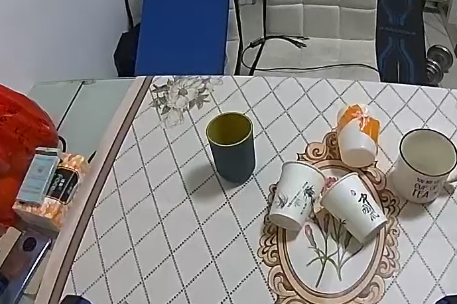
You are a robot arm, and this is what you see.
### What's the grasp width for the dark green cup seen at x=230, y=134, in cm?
Something like 6.5 cm.

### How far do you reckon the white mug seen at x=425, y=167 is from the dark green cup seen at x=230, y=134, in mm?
~306 mm

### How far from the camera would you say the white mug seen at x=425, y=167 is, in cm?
It's roughly 57.2 cm from the lens.

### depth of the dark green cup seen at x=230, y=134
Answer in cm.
The depth is 64.2 cm.

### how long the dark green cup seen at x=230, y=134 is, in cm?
Estimated 11.3 cm.

